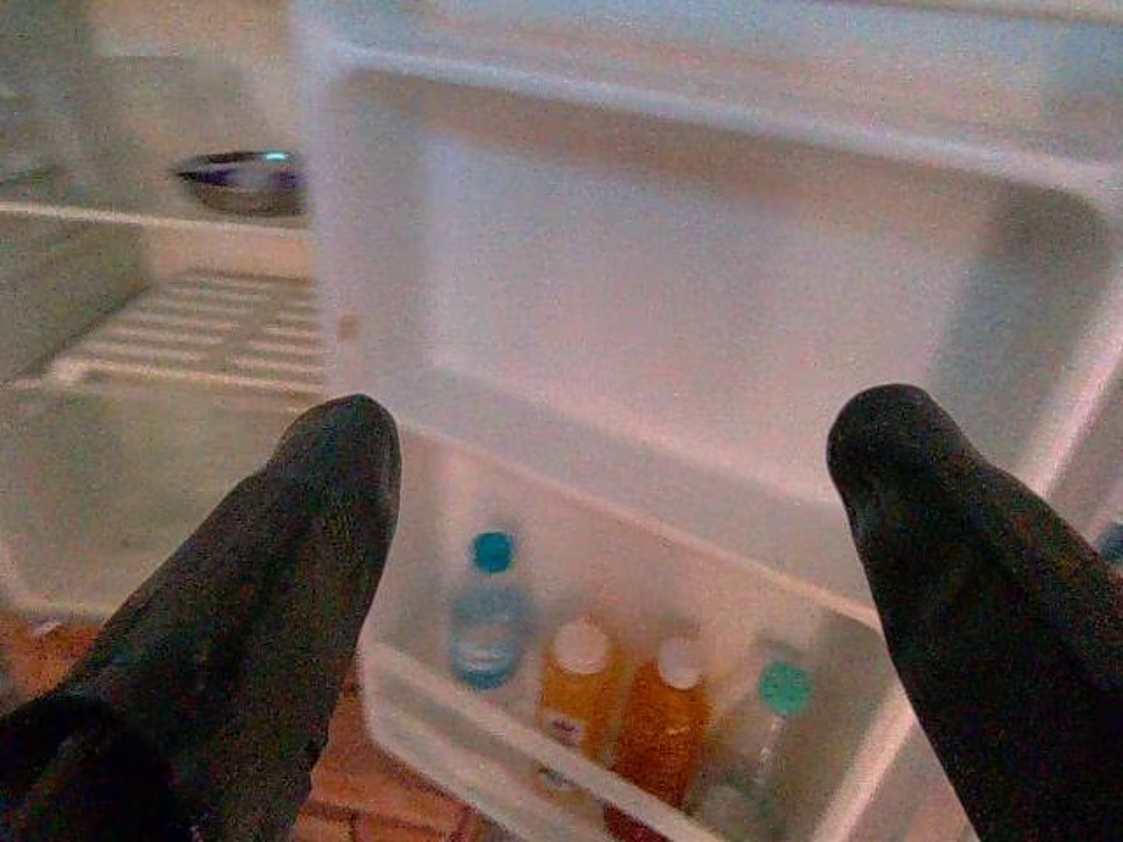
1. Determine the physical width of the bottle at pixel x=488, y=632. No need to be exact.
approximately 6 cm
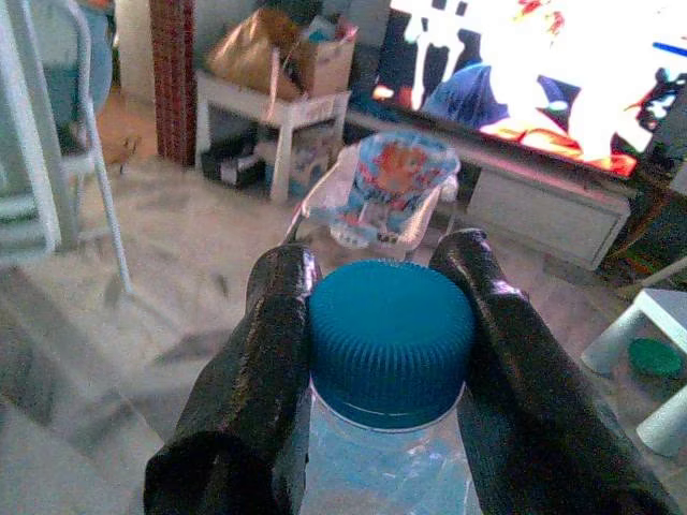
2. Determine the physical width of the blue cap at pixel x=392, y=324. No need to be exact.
approximately 3 cm
